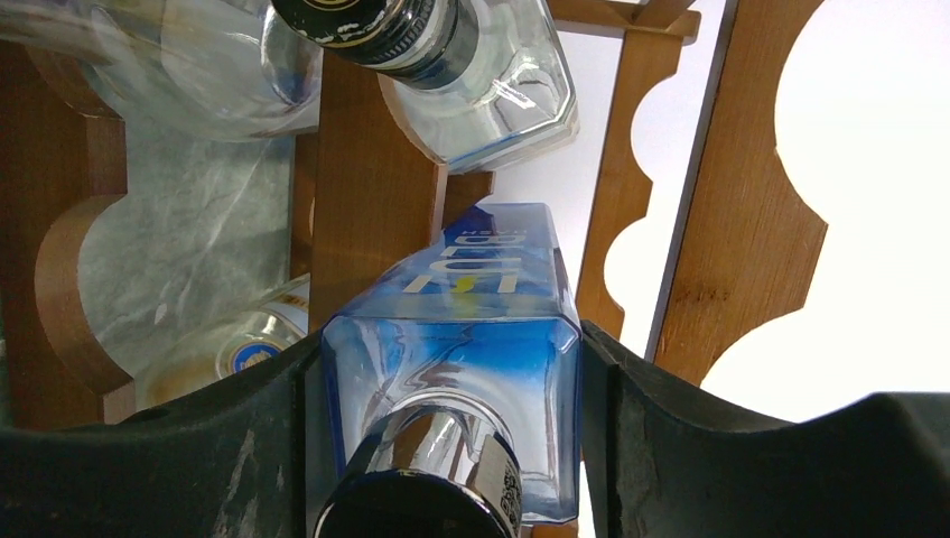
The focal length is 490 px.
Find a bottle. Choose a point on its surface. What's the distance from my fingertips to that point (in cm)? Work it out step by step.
Where the fingertips would meet: at (465, 328), depth ~ 14.9 cm
Bottle: at (449, 348), depth ~ 10.2 cm
Forward = object depth - fingertip depth = 10.2 - 14.9 = -4.7 cm
Right of the fingertips ~ -0.1 cm
Down from the fingertips ~ -0.2 cm
Total distance = sqrt(forward**2 + right**2 + down**2) = sqrt((-4.7)**2 + (-0.1)**2 + (-0.2)**2) = 4.7 cm
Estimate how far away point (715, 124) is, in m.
0.130
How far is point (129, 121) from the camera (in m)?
0.211
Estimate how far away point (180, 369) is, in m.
0.228
